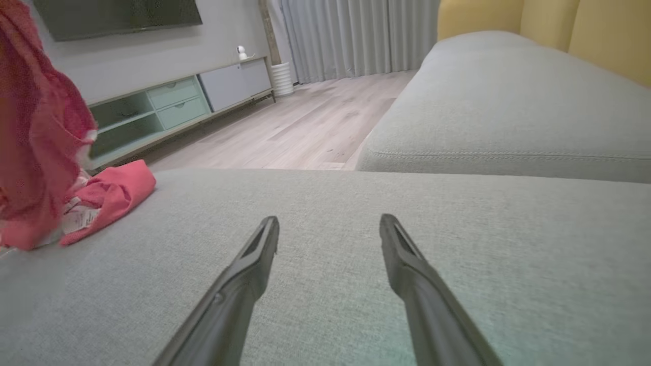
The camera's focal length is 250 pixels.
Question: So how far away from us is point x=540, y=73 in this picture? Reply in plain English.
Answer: Maybe 58.1 centimeters.

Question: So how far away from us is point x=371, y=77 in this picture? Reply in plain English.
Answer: Maybe 314.2 centimeters.

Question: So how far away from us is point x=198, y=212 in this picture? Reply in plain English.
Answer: Maybe 29.6 centimeters.

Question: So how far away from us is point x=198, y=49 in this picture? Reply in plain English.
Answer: Maybe 236.2 centimeters.

